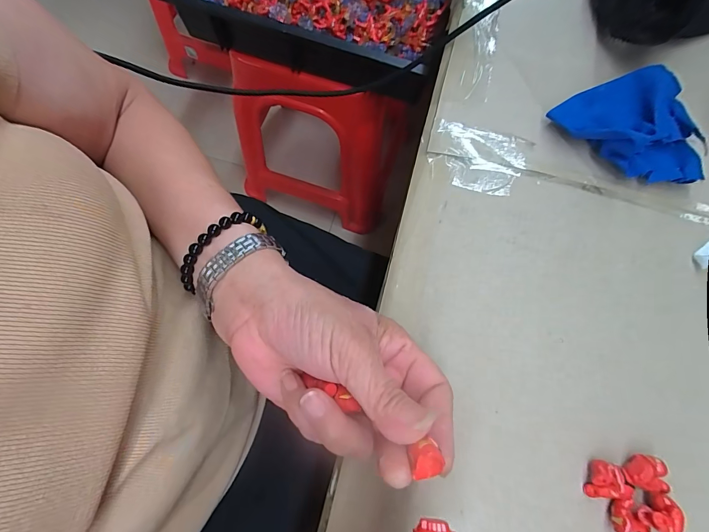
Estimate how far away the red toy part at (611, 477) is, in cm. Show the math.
Opposite edges: (583, 490), (634, 490)
Real size ≈ 2.9 cm
Size in the image = 634 − 583 = 51 px
Focal length ≈ 370 px
Depth = focal length × real size / size in the image = 370 × 2.9 / 51 = 21.0 cm
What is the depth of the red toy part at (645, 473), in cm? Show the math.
Opposite edges: (622, 469), (668, 469)
Real size ≈ 2.6 cm
Size in the image = 668 − 622 = 46 px
Depth = focal length × real size / size in the image = 370 × 2.6 / 46 = 20.9 cm
